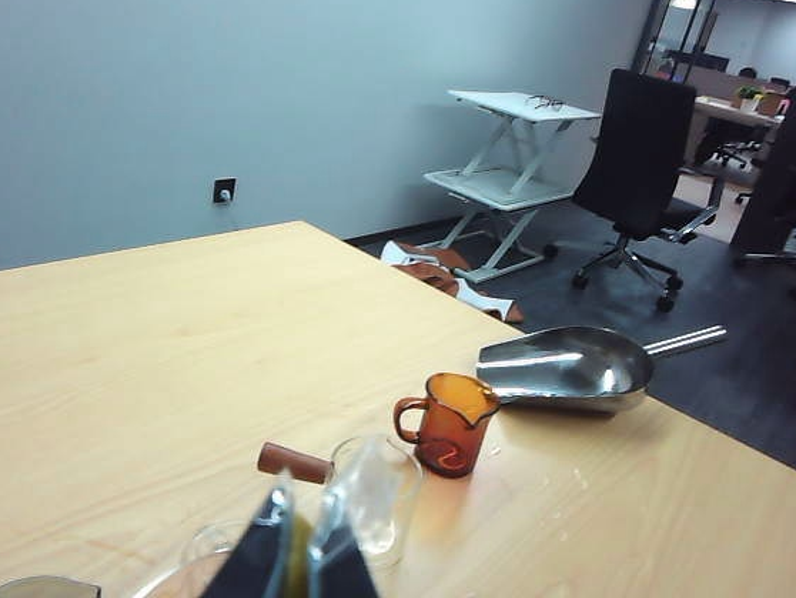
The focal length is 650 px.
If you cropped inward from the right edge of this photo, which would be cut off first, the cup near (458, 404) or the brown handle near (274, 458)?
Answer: the cup
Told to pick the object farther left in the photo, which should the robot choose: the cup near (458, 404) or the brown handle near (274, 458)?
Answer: the brown handle
